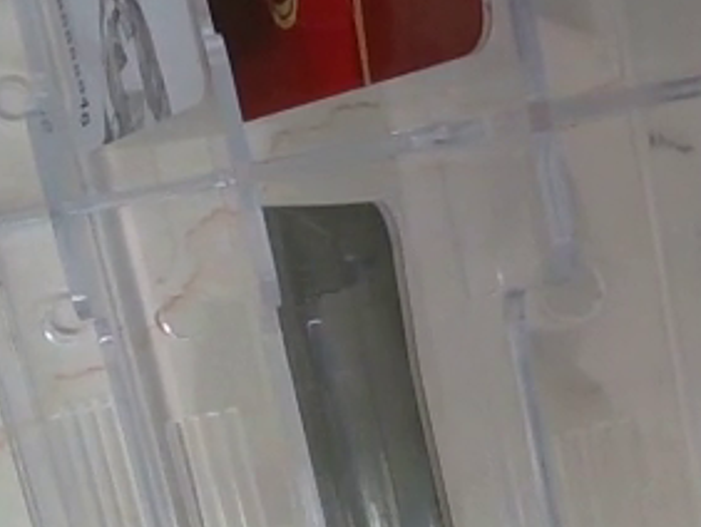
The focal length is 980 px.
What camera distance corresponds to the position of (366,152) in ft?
0.53

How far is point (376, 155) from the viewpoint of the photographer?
0.16 metres

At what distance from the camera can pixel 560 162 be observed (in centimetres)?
16.5

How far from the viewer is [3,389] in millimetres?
172

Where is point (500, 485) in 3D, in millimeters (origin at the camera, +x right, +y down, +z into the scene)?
(27, 40, 172)

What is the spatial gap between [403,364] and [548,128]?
7.8 centimetres

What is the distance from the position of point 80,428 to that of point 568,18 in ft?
0.36

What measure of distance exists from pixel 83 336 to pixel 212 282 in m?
0.02

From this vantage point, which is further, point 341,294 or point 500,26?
point 500,26

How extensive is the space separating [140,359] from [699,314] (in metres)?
0.10

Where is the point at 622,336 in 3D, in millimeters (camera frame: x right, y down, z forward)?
(49, 13, 170)

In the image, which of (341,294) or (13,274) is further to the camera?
(13,274)

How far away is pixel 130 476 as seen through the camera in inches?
6.83

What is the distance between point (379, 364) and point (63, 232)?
8.6 cm

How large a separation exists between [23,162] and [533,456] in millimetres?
100

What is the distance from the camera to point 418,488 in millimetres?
99

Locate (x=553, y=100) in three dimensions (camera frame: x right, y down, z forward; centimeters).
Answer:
(3.5, -2.8, 16.4)

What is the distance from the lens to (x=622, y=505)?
171mm

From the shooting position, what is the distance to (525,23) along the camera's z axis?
164 millimetres

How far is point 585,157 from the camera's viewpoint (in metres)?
0.17
